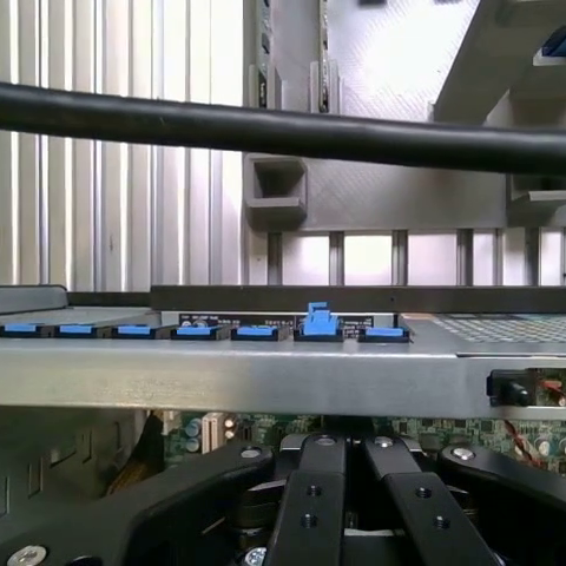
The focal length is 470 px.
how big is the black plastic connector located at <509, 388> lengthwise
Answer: About 1.3 cm.
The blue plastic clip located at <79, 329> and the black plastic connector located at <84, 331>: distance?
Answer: About 0.3 cm.
